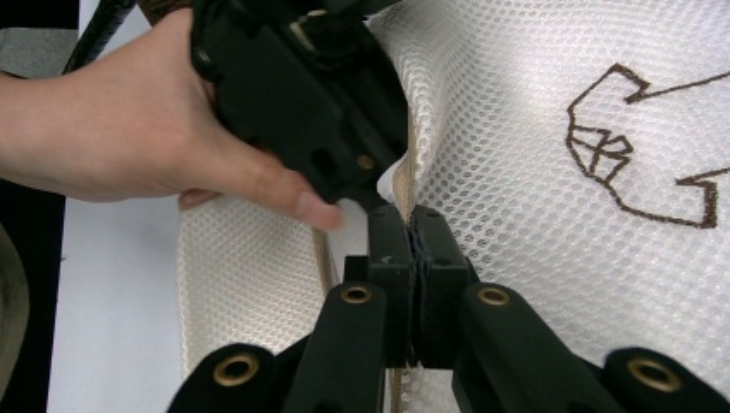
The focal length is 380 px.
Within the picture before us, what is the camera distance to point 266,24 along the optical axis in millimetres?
109

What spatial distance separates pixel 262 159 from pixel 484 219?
0.293ft

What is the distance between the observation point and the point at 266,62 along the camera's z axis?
0.11m

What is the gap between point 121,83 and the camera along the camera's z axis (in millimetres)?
137

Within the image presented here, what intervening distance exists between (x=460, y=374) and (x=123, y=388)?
19.6 centimetres

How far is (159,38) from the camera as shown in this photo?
5.50 inches

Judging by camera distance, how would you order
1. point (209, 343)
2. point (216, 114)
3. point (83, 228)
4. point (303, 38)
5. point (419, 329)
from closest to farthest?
point (419, 329)
point (303, 38)
point (216, 114)
point (209, 343)
point (83, 228)

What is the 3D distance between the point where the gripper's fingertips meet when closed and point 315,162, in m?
0.03

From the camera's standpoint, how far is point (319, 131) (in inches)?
4.63

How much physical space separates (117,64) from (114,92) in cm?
1.2

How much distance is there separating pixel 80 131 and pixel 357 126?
0.10 m

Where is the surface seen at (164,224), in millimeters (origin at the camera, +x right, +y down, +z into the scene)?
(-124, 11, 232)

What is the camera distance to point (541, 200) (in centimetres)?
15.0

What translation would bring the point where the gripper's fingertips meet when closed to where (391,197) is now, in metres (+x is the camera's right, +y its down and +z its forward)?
(0.000, -0.010, 0.009)

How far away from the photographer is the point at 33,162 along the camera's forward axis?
141mm

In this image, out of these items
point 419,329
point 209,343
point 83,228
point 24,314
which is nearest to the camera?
point 419,329

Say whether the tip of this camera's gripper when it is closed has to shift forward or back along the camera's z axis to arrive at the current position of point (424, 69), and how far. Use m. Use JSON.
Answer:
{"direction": "forward", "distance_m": 0.027}

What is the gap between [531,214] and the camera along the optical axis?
148 mm

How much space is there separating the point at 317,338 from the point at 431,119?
3.59 inches

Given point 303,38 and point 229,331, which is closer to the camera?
point 303,38

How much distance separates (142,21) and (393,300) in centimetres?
36.6

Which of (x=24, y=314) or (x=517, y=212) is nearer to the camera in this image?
(x=517, y=212)

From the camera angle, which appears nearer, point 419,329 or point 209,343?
point 419,329

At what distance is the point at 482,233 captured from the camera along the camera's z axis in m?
0.15

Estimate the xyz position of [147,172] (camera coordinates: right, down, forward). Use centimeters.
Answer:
(-8.0, -1.2, 13.7)

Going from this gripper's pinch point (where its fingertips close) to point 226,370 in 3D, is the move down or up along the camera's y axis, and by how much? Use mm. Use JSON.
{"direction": "down", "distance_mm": 18}

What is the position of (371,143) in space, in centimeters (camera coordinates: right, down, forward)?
(0.2, -2.1, 12.6)
